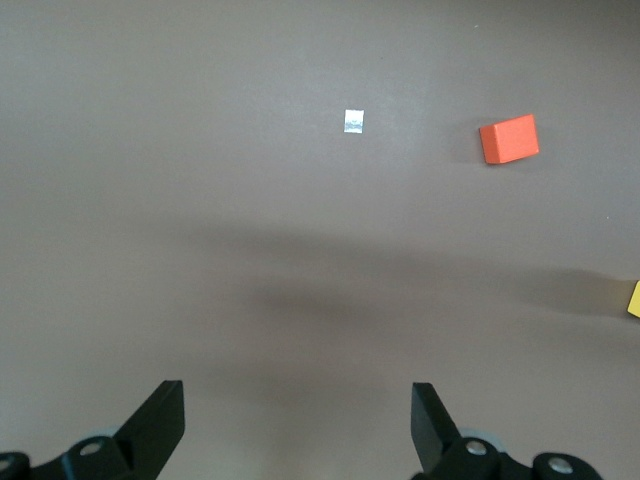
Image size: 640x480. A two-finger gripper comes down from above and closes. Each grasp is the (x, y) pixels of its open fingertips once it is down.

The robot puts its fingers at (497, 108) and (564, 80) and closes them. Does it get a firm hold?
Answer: No

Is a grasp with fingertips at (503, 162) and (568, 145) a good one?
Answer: No

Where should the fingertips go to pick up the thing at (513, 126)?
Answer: [[501, 108], [502, 174]]

